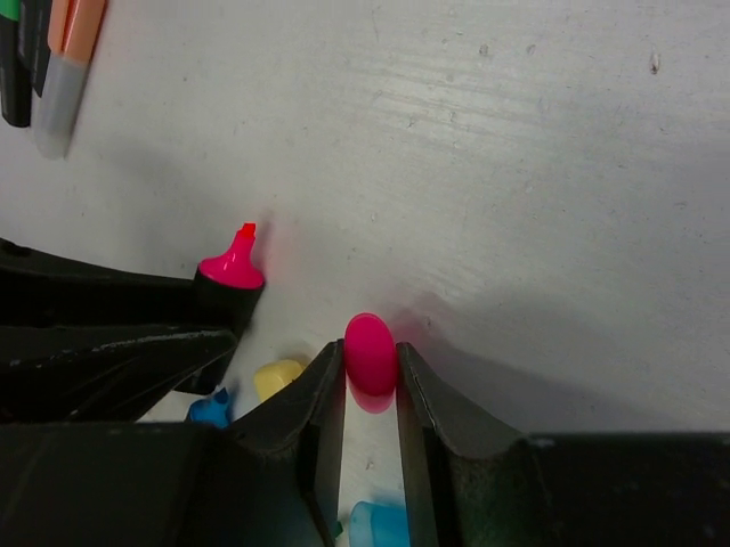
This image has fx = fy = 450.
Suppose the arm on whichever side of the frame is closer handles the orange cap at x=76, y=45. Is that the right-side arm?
no
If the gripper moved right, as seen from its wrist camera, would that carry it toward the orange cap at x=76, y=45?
no
